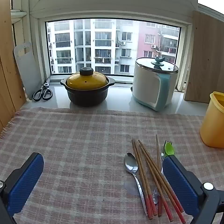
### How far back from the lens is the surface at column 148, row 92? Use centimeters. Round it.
50

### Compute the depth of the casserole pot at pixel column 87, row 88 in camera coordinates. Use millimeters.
468

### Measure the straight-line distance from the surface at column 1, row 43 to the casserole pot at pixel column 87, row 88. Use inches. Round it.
13

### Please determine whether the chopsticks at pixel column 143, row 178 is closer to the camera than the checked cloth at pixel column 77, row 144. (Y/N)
Y.

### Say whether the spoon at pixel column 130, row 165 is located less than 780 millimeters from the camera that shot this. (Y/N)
Y.

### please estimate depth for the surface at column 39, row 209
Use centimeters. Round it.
21

